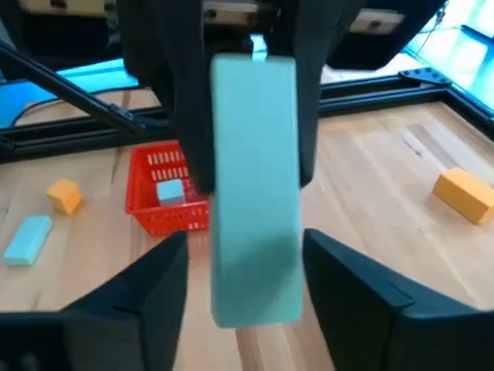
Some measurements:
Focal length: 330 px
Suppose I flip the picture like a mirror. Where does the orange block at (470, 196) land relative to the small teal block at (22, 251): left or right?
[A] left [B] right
A
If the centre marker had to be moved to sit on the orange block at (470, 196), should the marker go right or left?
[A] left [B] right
B
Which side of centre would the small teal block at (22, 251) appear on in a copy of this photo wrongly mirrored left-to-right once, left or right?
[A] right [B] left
A
